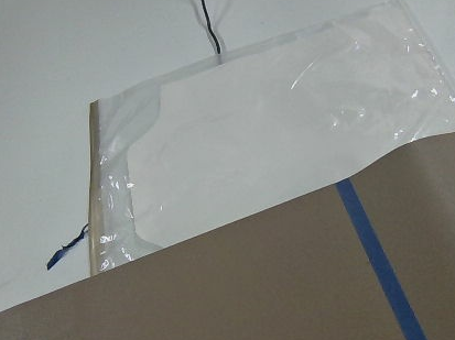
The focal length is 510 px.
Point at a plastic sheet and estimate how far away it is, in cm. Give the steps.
Location: (218, 141)
Endpoints: (90, 189), (435, 57)
Size in pixels = √((435 - 90)² + (189 - 57)²) = 369 px
Actual size ≈ 37.7 cm
Distance = focal length · actual size / size in pixels = 510 · 37.7 / 369 = 52.1 cm
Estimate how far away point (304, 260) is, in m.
0.319
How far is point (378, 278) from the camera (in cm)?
30.2
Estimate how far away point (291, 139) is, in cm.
50.5
